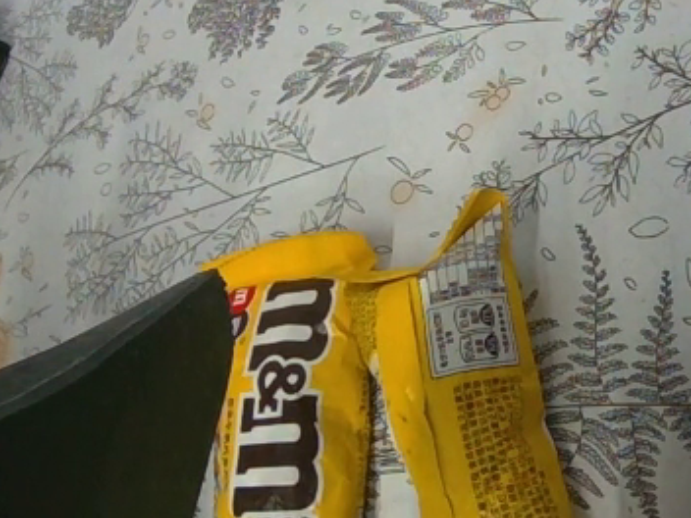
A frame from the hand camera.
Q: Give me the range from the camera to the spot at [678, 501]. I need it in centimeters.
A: ~19.4 cm
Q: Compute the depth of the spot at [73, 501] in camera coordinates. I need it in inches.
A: ~3.9 in
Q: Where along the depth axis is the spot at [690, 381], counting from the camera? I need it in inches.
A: ~7.7 in
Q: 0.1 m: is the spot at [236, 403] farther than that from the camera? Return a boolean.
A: True
